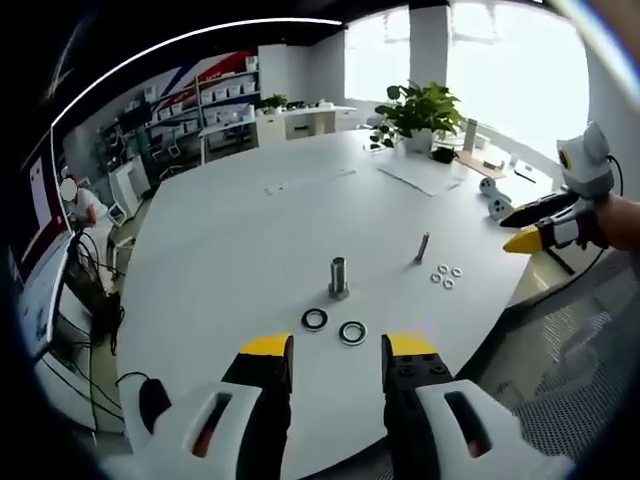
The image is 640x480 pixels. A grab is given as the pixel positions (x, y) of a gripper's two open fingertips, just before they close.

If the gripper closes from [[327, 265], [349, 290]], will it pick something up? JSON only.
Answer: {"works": true}

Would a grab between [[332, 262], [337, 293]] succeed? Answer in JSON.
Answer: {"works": true}

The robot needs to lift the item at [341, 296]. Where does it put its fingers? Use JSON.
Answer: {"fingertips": [[321, 280], [354, 273]]}

